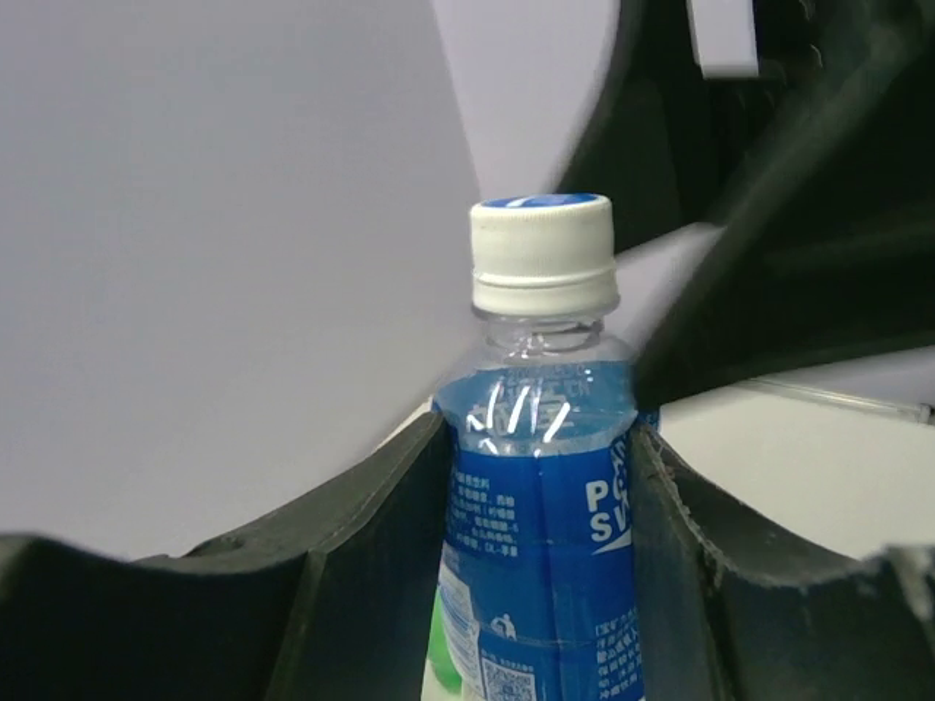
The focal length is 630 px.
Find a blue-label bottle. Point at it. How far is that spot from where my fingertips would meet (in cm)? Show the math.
Where the fingertips would meet: pixel (538, 430), depth ≈ 14.9 cm
Blue-label bottle: pixel (544, 571), depth ≈ 12.5 cm
Ahead = object depth - fingertip depth = 12.5 - 14.9 = -2.4 cm
Right of the fingertips ≈ 0.2 cm
Down from the fingertips ≈ 2.5 cm
Distance = √(ahead² + right² + down²) = √((-2.4)² + 0.2² + 2.5²) = 3.5 cm
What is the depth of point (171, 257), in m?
0.613
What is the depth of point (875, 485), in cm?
68.5
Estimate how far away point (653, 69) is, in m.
0.191
